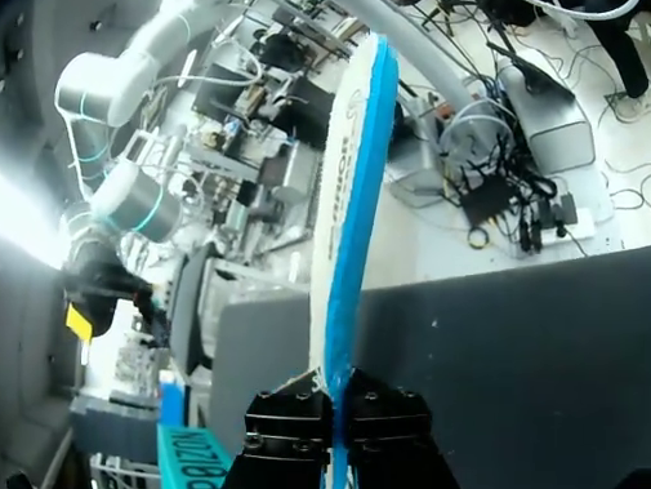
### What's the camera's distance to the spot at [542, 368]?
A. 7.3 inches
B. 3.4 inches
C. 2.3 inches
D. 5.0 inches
D

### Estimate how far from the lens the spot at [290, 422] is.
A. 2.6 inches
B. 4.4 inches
A

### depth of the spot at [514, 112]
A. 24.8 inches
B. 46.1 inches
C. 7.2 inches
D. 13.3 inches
A

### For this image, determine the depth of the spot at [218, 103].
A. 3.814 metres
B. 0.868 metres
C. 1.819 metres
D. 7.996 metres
C

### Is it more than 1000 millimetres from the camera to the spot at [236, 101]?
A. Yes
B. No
A

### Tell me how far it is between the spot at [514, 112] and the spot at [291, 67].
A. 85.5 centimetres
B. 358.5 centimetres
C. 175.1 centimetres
B

